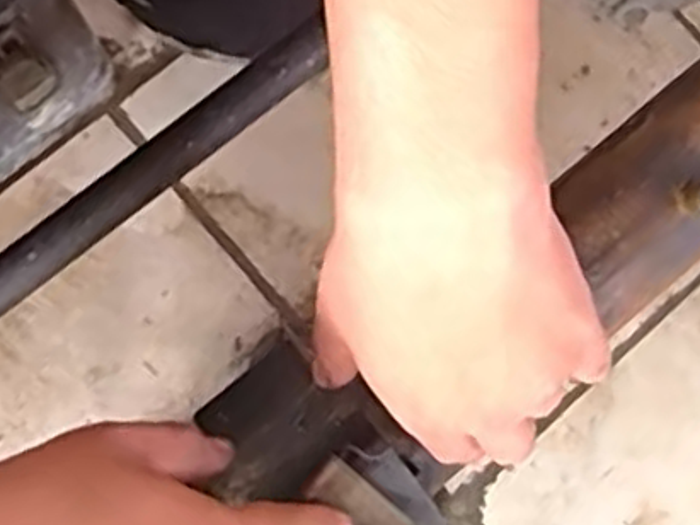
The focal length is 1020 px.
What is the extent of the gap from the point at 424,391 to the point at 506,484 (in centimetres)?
43.3

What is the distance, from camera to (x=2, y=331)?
0.770 m

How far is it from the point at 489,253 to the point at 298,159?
501 millimetres

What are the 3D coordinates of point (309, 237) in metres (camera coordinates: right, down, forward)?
(-0.031, -0.019, 0.791)

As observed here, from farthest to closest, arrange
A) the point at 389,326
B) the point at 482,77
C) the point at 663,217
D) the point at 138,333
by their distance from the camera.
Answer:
the point at 138,333
the point at 663,217
the point at 389,326
the point at 482,77

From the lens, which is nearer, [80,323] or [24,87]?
[24,87]

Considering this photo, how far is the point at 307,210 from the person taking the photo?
31.25 inches

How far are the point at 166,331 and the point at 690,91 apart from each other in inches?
17.39

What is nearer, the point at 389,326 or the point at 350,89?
the point at 350,89

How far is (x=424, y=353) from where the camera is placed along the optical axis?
34.2cm

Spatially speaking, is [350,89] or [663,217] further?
[663,217]

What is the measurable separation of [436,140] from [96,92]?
20.92 inches

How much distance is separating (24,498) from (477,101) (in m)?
0.177

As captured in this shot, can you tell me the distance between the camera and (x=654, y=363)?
77.2 centimetres

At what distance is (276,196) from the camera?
0.793 m

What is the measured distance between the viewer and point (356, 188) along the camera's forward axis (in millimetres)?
306

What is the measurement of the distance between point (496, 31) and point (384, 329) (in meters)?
0.108

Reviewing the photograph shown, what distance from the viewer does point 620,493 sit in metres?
0.757

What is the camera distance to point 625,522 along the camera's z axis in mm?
753

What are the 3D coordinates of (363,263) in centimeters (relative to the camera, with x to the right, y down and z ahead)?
(0.4, 0.0, 32.5)

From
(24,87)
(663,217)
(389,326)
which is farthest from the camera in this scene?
(24,87)

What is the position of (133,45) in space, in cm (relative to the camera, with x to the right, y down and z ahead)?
(-16.6, -16.7, 80.5)

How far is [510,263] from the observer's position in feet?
1.022
